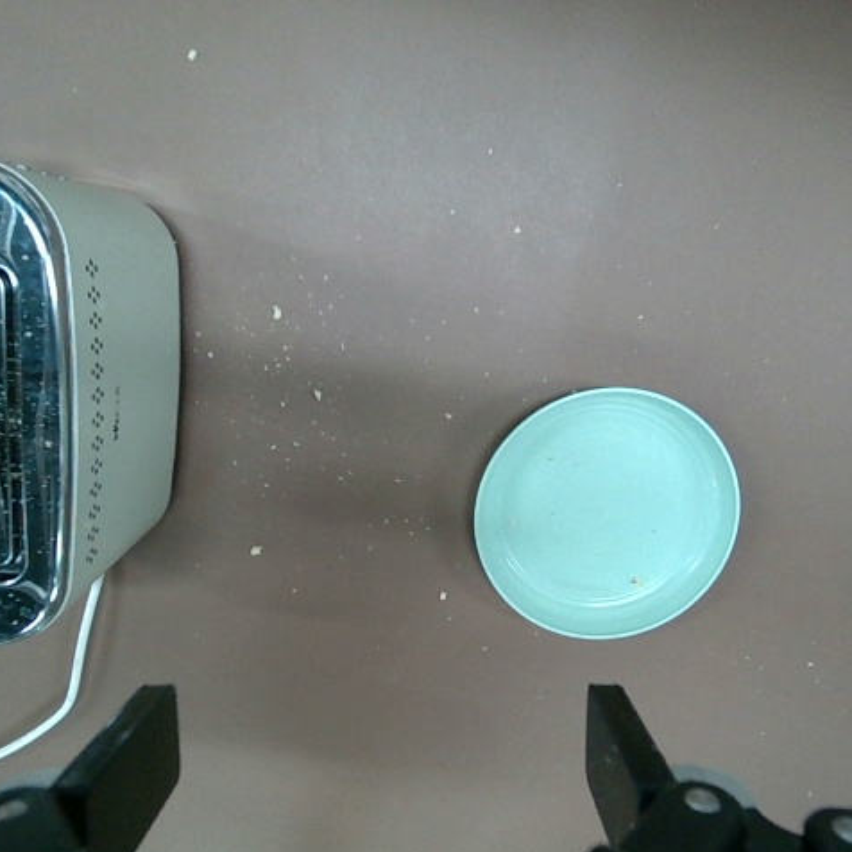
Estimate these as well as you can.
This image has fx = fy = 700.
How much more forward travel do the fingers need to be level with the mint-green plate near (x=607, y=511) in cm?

36.6 centimeters

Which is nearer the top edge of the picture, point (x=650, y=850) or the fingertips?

the fingertips

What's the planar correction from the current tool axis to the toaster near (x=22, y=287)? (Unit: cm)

left by 17.6 centimeters; up by 11.7 centimeters

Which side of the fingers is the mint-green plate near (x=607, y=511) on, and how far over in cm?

right by 14.7 centimeters

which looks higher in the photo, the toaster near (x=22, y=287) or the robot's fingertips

the toaster near (x=22, y=287)

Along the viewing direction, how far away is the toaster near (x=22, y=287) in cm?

31.5 centimeters

